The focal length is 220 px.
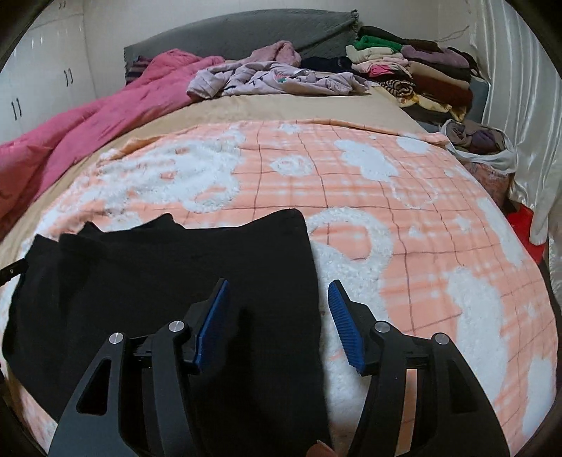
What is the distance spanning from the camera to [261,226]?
0.680ft

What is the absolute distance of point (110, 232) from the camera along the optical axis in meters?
0.202

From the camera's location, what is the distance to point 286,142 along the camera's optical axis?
36.7 centimetres

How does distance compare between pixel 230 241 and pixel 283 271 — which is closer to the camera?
pixel 283 271

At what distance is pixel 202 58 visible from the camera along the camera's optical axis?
124.3 centimetres

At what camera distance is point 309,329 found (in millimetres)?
137

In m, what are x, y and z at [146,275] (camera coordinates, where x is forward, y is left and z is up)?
(0.166, 0.121, -0.041)

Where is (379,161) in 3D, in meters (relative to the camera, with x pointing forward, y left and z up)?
(0.318, -0.166, 0.116)

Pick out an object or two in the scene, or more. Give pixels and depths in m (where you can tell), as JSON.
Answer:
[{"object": "black garment", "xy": [168, 281], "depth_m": 0.164}, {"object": "orange-and-white blanket", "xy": [403, 218], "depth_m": 0.224}, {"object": "grey headboard", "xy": [245, 31]}]

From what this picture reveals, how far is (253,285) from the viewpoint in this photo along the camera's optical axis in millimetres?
163

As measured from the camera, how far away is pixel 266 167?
303 mm

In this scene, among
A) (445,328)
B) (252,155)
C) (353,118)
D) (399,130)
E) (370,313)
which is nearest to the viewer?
(370,313)

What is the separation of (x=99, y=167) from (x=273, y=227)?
18.39 inches

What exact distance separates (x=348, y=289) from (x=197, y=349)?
136mm

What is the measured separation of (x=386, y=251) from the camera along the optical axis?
0.193m

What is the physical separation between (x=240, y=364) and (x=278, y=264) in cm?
8.5

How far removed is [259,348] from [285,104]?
0.629 m

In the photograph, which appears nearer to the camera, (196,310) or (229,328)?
(196,310)
